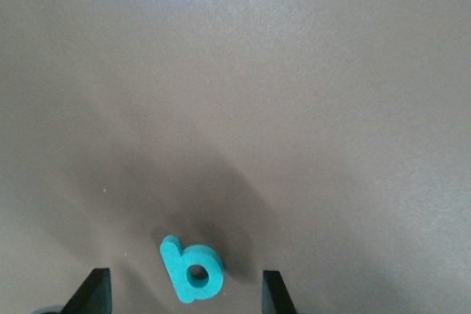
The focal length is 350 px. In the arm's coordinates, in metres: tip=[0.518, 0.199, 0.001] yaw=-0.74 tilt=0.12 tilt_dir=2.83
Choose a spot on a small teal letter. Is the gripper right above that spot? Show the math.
Small teal letter: pixel (190, 287)
Where the gripper would land: (188, 286)
Offset right in the image ≈ 0.001 m
Offset up in the image ≈ -0.001 m
Image right, in the arm's axes = (cos(yaw), sin(yaw)) = (cos(-0.74), sin(-0.74)) = (0.738, -0.674)
Image up, in the arm's axes = (-sin(yaw), cos(yaw)) = (0.674, 0.738)
Move = offset right × image right + offset up × image up = 0.001 × (0.738, -0.674) + (-0.001) × (0.674, 0.738) = (0.000, -0.001) m
Goal = tip + move = (0.518, 0.199) + (0.000, -0.001) = (0.518, 0.198) m
Length of the move = √(0.000² + (-0.001)²) = 0.001 m
Lined up (within 0.02 m)? 0.001 < 0.02, so yes
